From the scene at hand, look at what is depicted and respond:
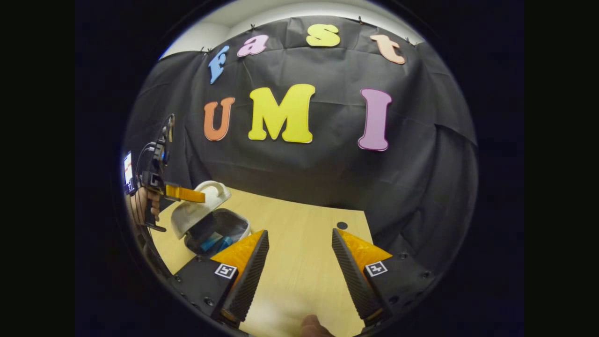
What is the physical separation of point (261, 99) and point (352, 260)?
84.7cm

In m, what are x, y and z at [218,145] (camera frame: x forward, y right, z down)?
(0.893, -0.513, -0.277)

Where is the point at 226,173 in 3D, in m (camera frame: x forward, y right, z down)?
(0.937, -0.457, -0.071)

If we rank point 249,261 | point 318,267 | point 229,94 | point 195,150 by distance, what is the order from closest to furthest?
point 249,261 < point 318,267 < point 229,94 < point 195,150

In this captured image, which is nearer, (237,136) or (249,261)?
(249,261)

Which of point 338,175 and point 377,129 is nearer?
point 377,129

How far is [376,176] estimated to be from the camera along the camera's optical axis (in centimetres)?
71.4

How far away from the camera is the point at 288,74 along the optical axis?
59.8 centimetres

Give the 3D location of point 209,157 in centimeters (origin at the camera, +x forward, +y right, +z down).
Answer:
(95.5, -61.3, -20.5)

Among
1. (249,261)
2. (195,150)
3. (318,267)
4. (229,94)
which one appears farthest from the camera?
(195,150)

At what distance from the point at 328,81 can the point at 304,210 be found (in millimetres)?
760

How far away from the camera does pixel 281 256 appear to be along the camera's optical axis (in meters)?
0.504

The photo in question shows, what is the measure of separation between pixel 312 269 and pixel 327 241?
175 millimetres

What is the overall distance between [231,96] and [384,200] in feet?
3.761

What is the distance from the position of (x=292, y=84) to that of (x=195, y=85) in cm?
85.2

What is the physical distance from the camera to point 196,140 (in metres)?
0.950

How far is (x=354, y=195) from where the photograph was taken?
78.5cm

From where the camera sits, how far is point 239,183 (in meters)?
0.937

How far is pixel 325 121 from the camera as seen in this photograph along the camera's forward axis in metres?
0.652

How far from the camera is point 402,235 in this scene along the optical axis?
0.847 meters

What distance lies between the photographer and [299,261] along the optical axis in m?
0.485

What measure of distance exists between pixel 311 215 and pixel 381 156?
493 mm

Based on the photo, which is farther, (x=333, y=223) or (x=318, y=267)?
(x=333, y=223)
